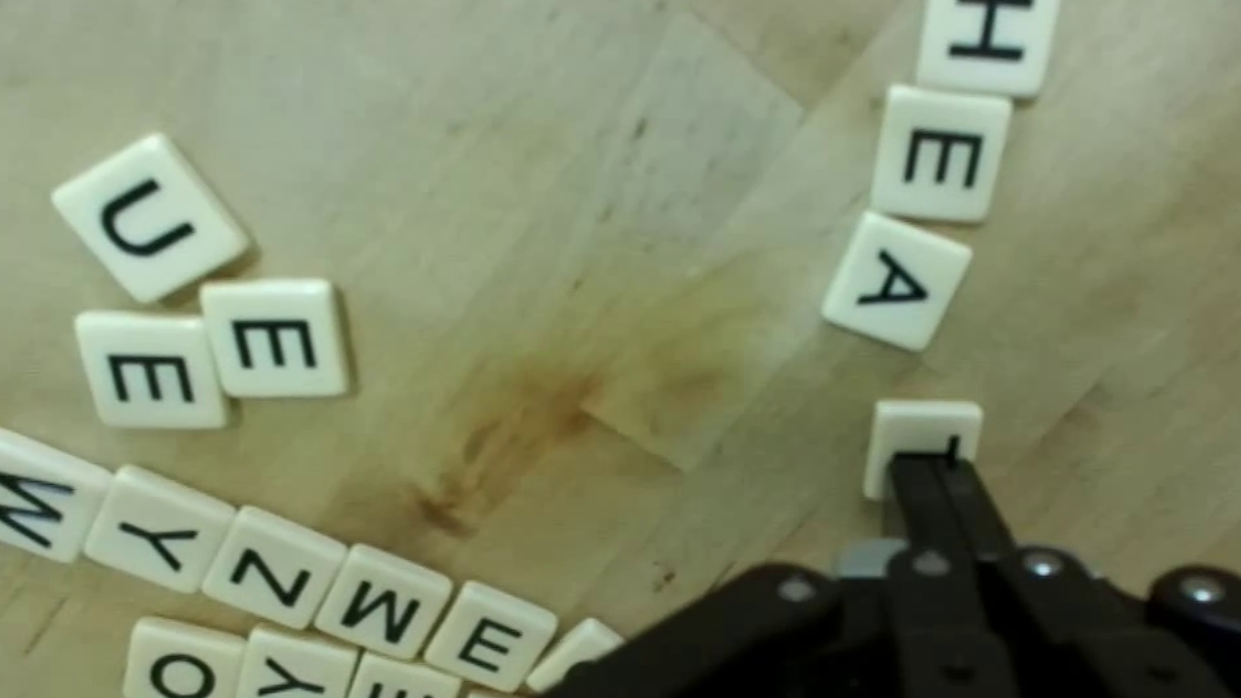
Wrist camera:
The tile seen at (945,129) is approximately 0.8 in in width.
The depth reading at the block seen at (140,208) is 5.4 in.
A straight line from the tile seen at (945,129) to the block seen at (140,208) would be 4.6 in long.
